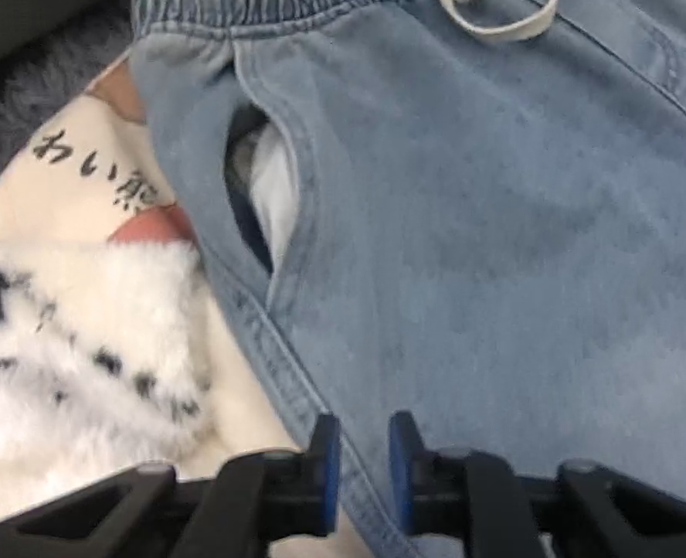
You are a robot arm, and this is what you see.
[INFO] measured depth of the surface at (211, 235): 22.4 cm
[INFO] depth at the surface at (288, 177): 23.2 cm
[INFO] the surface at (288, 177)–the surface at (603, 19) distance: 18.0 cm
